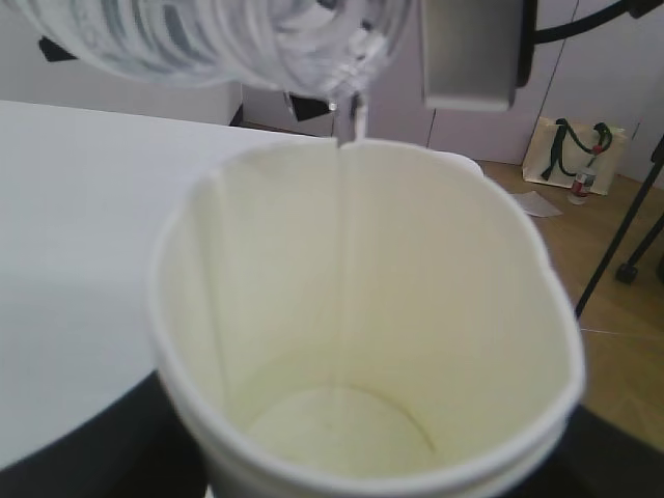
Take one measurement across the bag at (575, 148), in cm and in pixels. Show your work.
Actual size ~ 23.1 cm
Edge pixels: (569, 185), (580, 125)
Size in pixels = sqrt((580 - 569)**2 + (185 - 125)**2) = 61 px
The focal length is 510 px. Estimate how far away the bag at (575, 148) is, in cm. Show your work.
Depth = focal length * actual size / size in pixels = 510 * 23.1 / 61 = 193.1 cm
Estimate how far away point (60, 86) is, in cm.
76.2
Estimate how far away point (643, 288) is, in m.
1.489
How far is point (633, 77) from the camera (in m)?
1.928
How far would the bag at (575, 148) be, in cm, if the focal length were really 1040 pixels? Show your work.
Depth = focal length * actual size / size in pixels = 1040 * 23.1 / 61 = 393.8 cm
